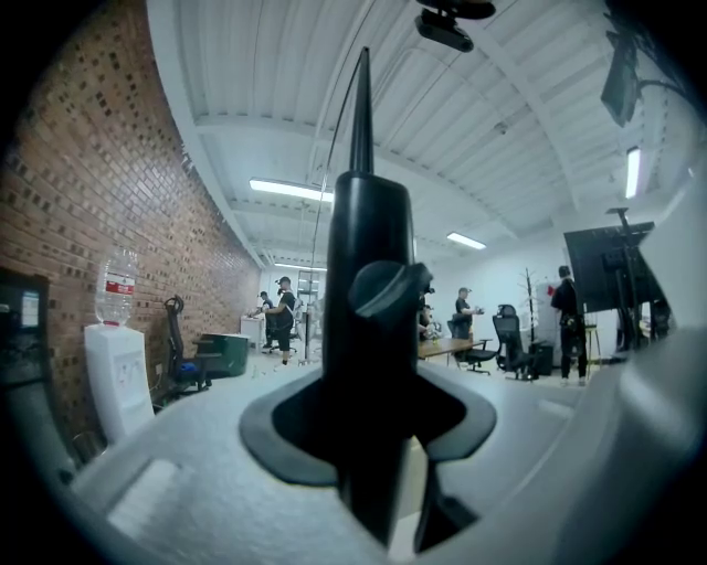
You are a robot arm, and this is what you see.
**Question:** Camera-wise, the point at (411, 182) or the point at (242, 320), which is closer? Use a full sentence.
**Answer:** The nearer to the camera, of the point at (411, 182) and the point at (242, 320), is the point at (411, 182).

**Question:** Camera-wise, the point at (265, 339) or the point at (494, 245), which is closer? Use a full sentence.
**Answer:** The nearer to the camera, of the point at (265, 339) and the point at (494, 245), is the point at (494, 245).

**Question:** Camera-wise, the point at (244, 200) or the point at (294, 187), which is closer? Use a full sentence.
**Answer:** The nearer to the camera, of the point at (244, 200) and the point at (294, 187), is the point at (294, 187).

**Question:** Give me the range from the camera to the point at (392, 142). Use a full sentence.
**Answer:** The estimated depth of the point at (392, 142) from the camera is 4.5 feet.

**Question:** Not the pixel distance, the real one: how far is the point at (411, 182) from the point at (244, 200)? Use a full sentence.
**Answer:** The distance from the point at (411, 182) to the point at (244, 200) is 8.2 feet.

